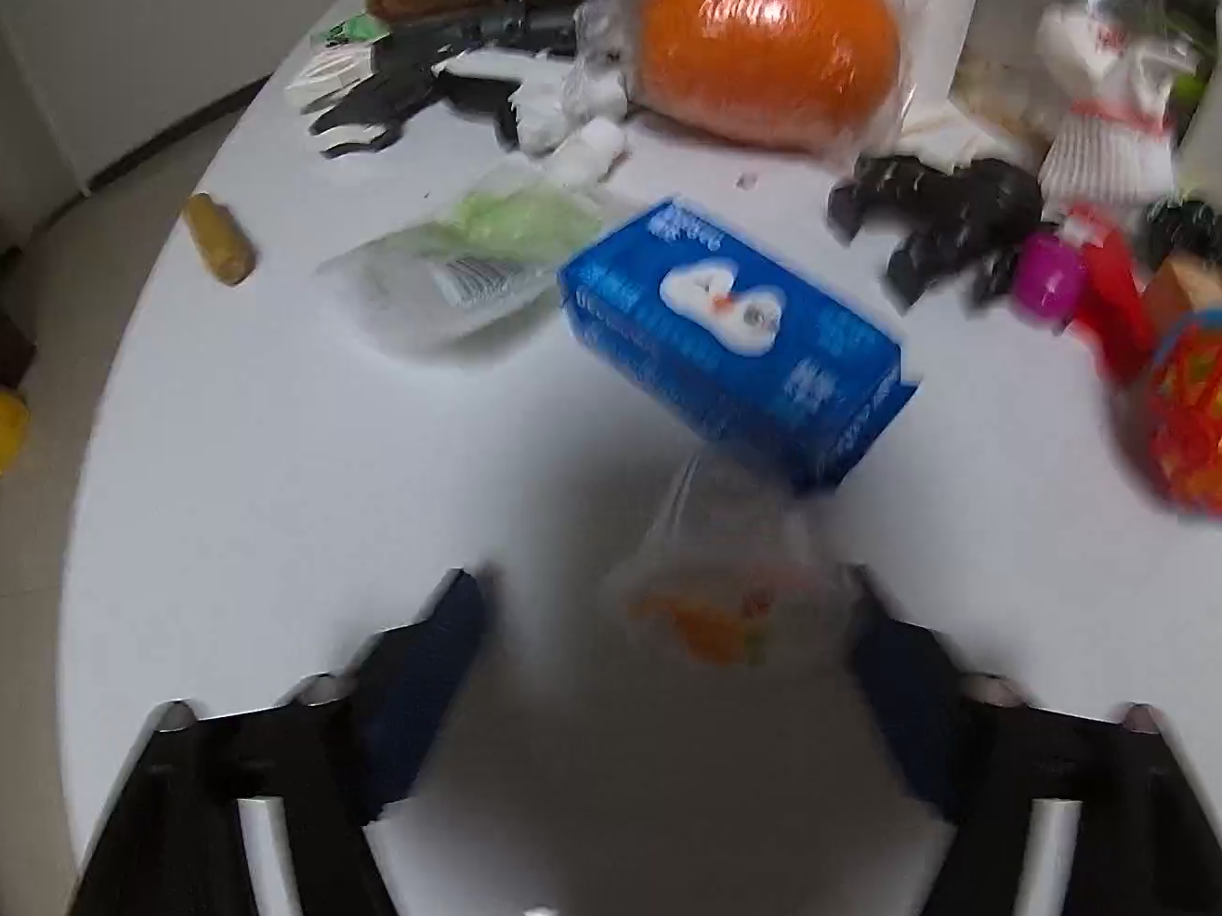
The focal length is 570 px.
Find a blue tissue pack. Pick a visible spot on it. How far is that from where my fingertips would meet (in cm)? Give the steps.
Where the fingertips would meet: pixel (662, 585), depth ≈ 13.1 cm
Blue tissue pack: pixel (778, 373), depth ≈ 12.0 cm
Ahead = object depth - fingertip depth = 12.0 - 13.1 = -1.1 cm
Right of the fingertips ≈ 2.5 cm
Down from the fingertips ≈ -4.8 cm
Straight-line distance = sqrt(ahead^2 + right^2 + down^2) = sqrt((-1.1)^2 + 2.5^2 + (-4.8)^2) = 5.5 cm
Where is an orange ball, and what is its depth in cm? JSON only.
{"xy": [762, 46], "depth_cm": 15.4}
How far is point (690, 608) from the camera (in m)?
0.12
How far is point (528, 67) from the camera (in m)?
0.20
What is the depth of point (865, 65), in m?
0.16
